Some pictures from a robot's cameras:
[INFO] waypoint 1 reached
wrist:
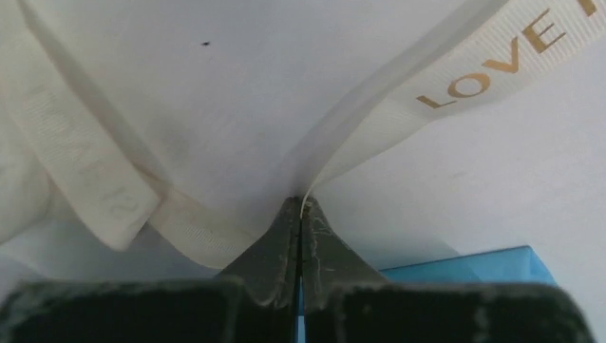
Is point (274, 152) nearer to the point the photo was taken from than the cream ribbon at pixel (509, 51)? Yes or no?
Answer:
no
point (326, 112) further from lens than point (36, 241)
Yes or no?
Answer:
no
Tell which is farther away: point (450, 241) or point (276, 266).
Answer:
point (450, 241)
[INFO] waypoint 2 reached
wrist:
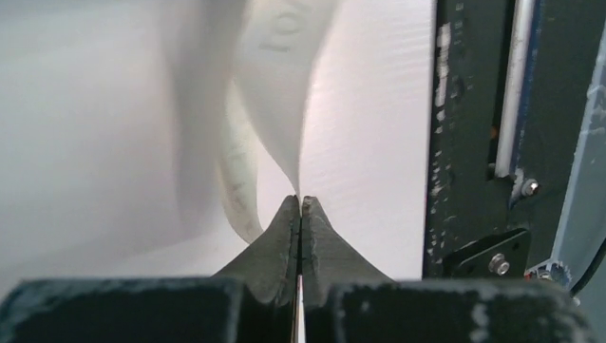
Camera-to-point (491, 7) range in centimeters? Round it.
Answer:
19
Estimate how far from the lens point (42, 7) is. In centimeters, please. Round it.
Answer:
12
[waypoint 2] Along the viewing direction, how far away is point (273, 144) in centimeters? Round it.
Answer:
17
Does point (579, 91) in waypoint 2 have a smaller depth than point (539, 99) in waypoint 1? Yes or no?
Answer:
no
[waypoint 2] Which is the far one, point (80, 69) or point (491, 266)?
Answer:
point (491, 266)
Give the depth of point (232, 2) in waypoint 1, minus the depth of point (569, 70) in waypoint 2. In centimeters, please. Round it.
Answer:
-13
